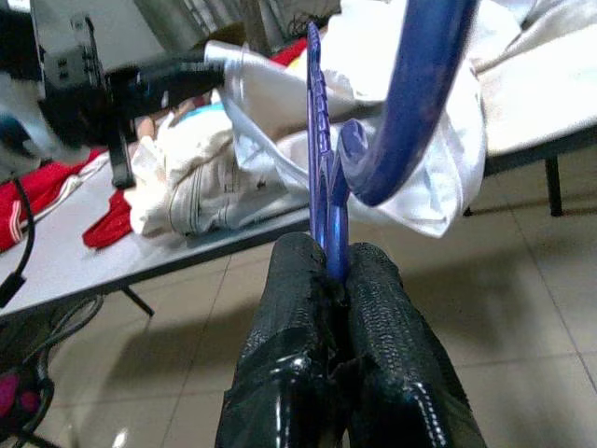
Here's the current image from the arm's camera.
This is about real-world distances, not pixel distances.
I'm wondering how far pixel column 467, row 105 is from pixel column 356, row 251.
0.267 metres.
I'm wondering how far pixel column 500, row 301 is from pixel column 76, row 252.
0.921 metres.
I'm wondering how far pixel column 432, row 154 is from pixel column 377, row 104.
0.068 metres.
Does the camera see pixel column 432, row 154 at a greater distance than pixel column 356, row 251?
Yep.
